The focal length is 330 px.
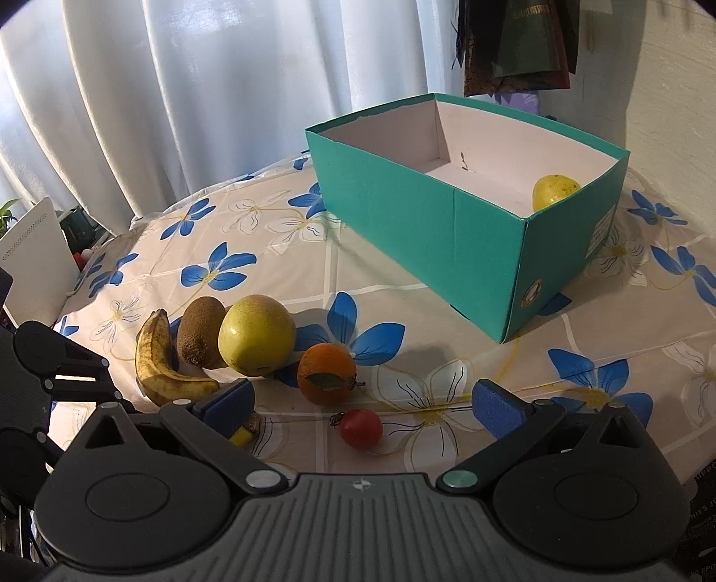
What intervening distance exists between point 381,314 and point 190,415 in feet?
0.69

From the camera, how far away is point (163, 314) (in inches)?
11.76

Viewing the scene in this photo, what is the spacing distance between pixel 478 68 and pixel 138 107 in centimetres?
58.4

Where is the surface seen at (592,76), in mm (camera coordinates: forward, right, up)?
(374, 400, 390)

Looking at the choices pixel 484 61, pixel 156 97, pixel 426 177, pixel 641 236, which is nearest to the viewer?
pixel 426 177

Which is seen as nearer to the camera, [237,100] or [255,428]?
[255,428]

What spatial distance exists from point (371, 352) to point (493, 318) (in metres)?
0.10

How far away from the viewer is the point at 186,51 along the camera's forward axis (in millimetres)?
392

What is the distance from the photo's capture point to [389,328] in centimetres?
26.8

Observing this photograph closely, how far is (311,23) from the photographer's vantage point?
0.42m

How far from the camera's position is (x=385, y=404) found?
0.726 ft

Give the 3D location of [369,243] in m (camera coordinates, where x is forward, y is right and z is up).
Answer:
(0.348, 0.008, 0.061)

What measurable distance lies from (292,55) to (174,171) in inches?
12.63

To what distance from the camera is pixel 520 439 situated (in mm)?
67

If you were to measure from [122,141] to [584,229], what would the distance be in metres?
0.70

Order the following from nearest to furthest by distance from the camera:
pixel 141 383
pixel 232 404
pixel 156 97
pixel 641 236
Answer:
pixel 232 404 < pixel 141 383 < pixel 641 236 < pixel 156 97

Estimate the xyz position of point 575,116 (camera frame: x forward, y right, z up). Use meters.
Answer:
(0.467, 0.406, 0.352)

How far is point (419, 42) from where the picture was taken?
1.525ft

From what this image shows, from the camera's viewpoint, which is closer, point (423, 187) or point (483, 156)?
point (423, 187)

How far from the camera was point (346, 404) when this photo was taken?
0.741ft

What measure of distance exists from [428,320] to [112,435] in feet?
0.77

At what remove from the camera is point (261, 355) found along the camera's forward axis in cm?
22.4

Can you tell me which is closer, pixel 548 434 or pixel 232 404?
pixel 548 434
